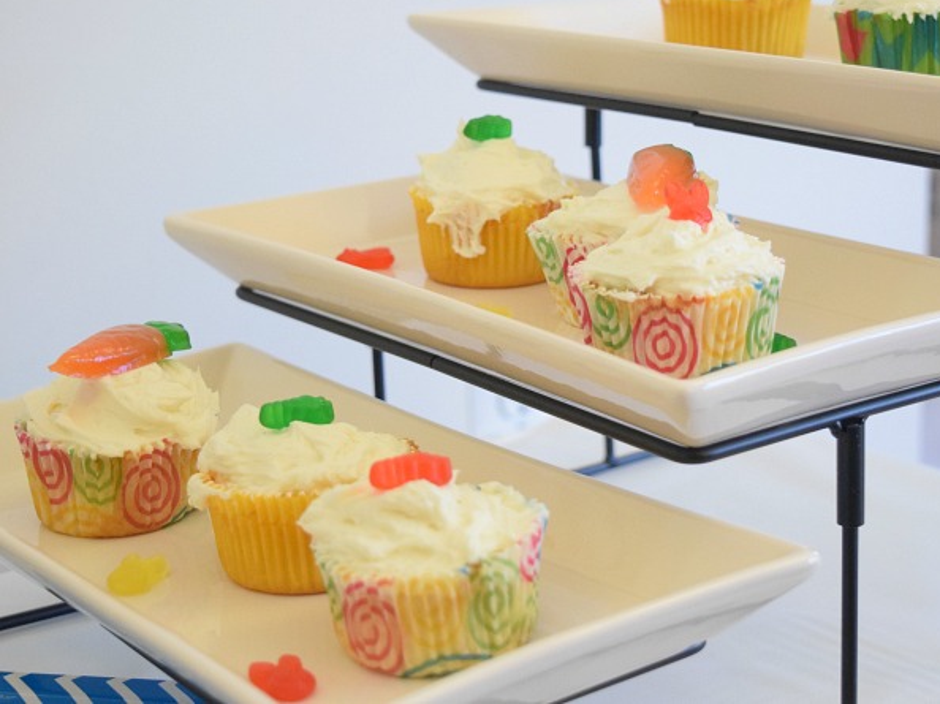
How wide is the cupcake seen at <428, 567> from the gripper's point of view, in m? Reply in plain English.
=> Maybe 0.071 m.
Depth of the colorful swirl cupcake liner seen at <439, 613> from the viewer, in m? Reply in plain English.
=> 0.718 m.
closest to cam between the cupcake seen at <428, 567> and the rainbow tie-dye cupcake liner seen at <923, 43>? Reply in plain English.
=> It looks like the cupcake is nearer.
